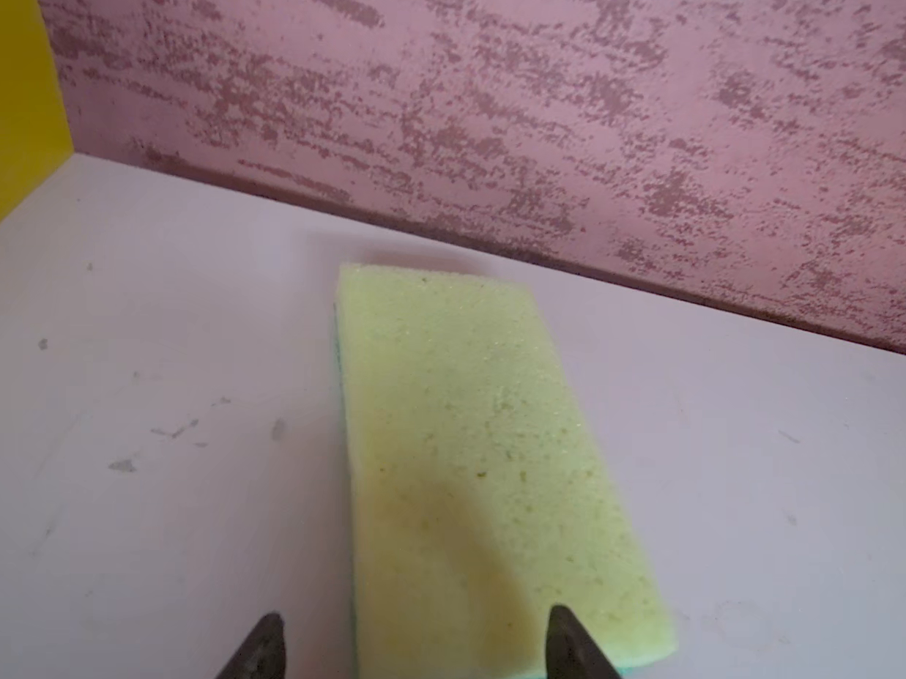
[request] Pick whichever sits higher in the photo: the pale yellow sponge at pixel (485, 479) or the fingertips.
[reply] the pale yellow sponge at pixel (485, 479)
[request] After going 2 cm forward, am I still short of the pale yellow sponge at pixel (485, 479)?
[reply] yep
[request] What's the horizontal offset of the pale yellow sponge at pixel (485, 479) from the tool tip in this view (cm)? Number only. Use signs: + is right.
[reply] 1.8
